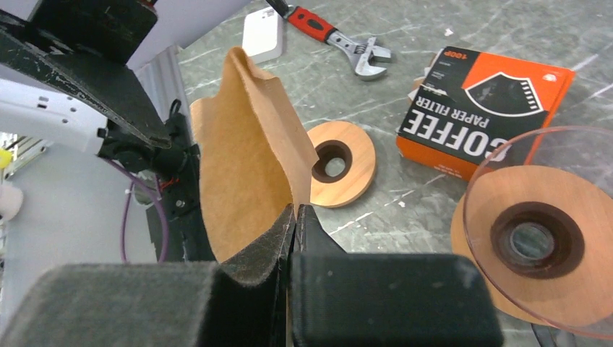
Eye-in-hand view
Point <329, 100> and point <18, 217>: which one is nearer to the camera? Answer in a sentence.

The nearer one is point <329, 100>.

Point <357, 89> and point <22, 288>: which one is nearer to the camera? Answer in a sentence.

The nearer one is point <357, 89>.

Point <178, 33> and point <324, 87>: which one is nearer to the camera? Answer in a sentence.

The nearer one is point <324, 87>.

Find the depth of point <402, 23>. I need it in centimeters. Answer in a sentence.

Its depth is about 48.0cm.

